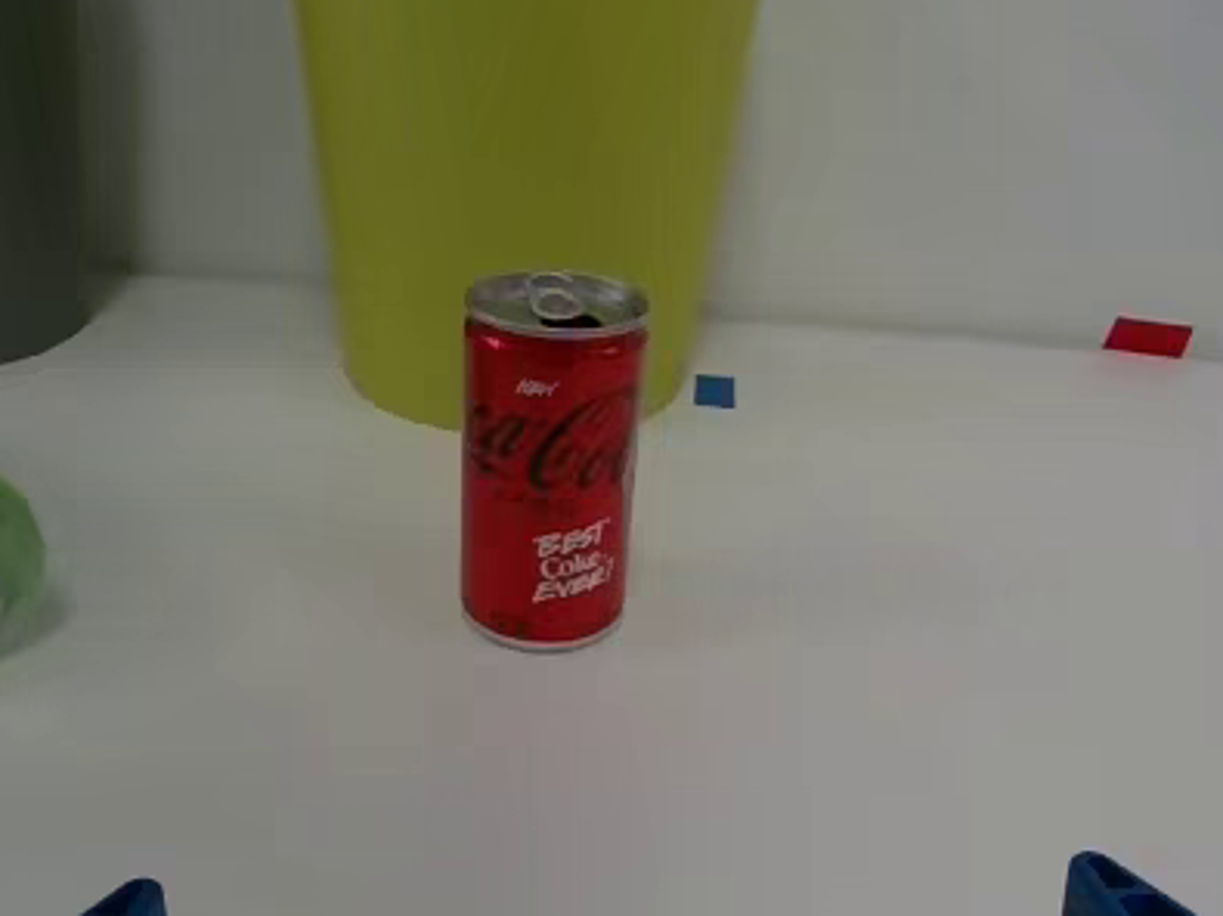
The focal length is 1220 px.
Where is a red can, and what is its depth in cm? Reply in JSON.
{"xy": [552, 385], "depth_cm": 32.6}
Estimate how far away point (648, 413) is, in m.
0.536
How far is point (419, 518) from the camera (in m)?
0.441
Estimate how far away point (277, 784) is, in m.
0.314
